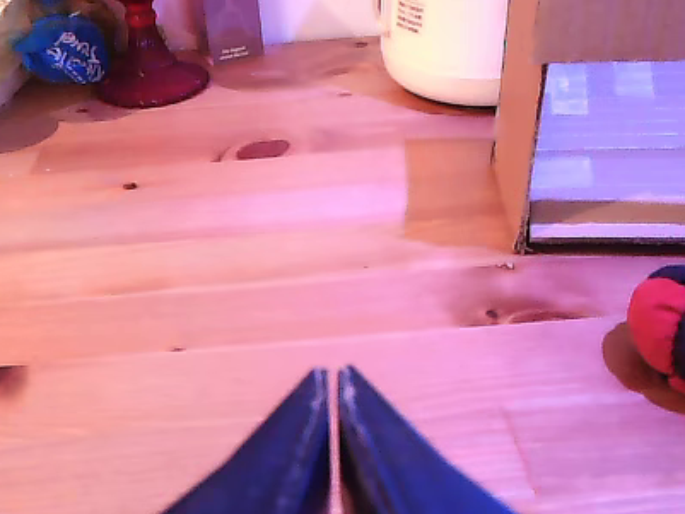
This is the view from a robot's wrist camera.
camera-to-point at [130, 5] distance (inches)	22.6
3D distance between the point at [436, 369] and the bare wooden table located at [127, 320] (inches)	5.9
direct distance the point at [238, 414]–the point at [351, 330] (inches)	2.7
